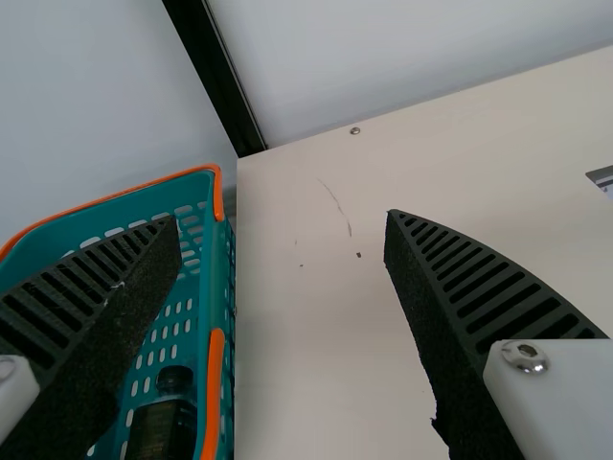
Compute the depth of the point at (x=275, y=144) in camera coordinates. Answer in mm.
604 mm.

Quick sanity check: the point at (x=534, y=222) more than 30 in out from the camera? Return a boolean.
False

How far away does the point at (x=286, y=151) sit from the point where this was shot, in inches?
21.1 in.

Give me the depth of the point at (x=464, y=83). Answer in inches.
22.4 in.

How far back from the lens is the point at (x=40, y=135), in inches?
21.6 in.

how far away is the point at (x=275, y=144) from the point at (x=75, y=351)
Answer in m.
0.550 m.

